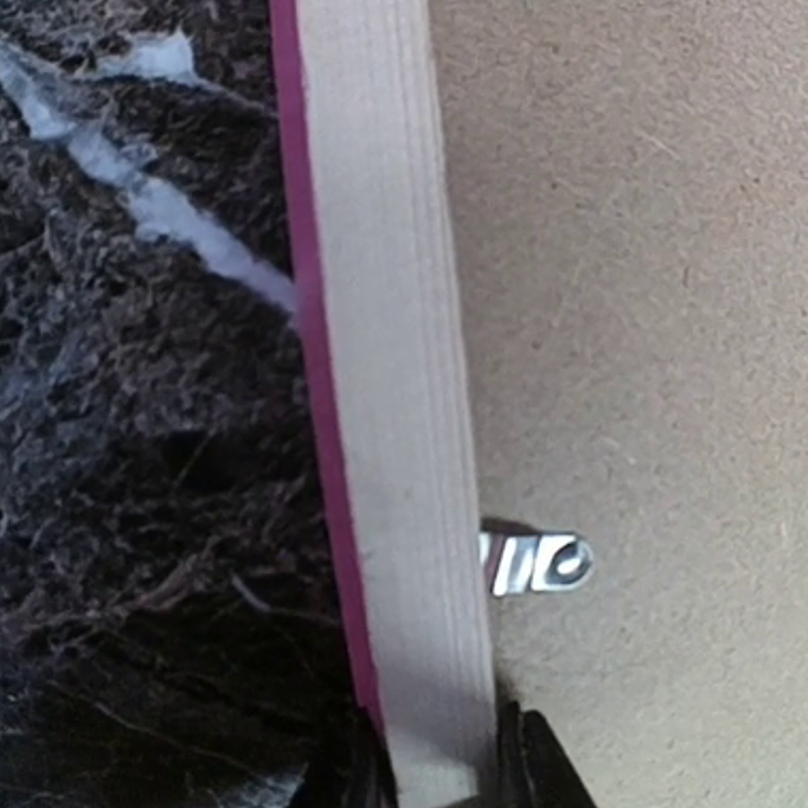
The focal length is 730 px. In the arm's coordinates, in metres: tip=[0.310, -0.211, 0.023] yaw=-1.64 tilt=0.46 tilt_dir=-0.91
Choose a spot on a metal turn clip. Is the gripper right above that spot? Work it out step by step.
Metal turn clip: at (538, 566)
Where the gripper would land: (440, 744)
Gap right in the picture ≈ 0.014 m
Gap up in the picture ≈ 0.025 m
Picture right, in the arm's axes = (cos(yaw), sin(yaw)) = (cos(-1.64), sin(-1.64)) = (-0.069, -0.998)
Picture up, in the arm's axes = (-sin(yaw), cos(yaw)) = (0.998, -0.069)
Move = gap right · picture right + gap up · picture up = 0.014 · (-0.069, -0.998) + 0.025 · (0.998, -0.069) = (0.024, -0.016) m
Target = tip + move = (0.310, -0.211) + (0.024, -0.016) = (0.334, -0.227) m
Distance to move = √(0.024² + (-0.016)²) = 0.029 m
Lined up (within 0.02 m)? 0.029 ≥ 0.02, so no
